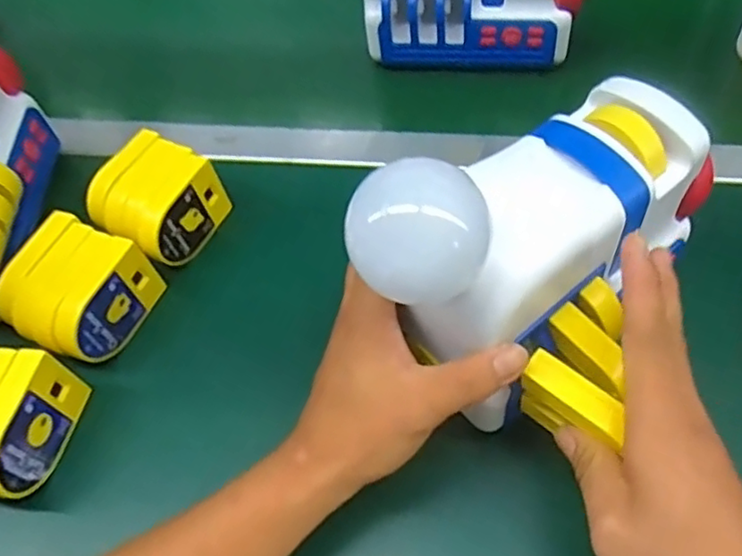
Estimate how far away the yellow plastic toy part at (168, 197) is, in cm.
47.4
